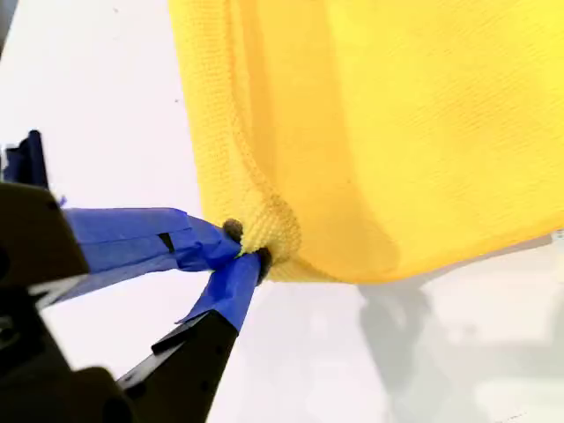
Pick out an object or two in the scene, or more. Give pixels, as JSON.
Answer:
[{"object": "table", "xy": [107, 106]}, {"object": "towel", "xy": [397, 132]}]

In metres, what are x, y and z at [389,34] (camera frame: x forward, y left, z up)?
(0.193, -0.050, 0.085)

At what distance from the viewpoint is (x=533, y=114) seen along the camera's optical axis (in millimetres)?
163

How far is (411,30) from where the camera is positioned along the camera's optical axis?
0.620 feet

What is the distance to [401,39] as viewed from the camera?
191 millimetres

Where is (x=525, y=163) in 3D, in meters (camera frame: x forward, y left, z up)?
(0.162, -0.097, 0.019)

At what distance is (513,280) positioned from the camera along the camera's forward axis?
15.9cm

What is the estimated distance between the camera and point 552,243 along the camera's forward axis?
152mm

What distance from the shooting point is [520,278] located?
0.517 ft

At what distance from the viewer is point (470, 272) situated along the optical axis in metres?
0.170

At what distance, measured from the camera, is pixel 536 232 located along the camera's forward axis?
154mm
